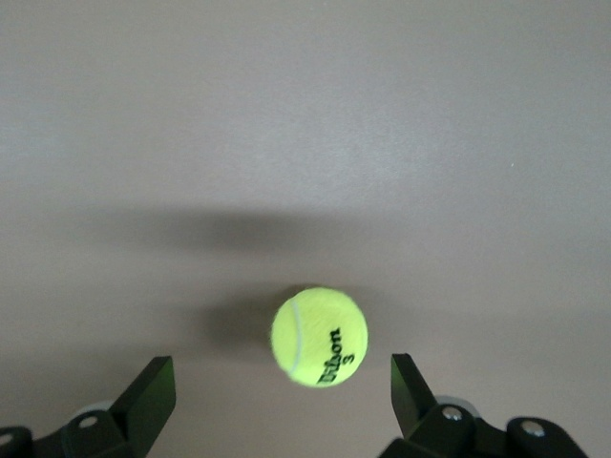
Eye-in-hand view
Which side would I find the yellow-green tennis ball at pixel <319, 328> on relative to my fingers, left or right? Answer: right
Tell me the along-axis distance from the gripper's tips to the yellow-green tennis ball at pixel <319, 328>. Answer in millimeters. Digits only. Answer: 78
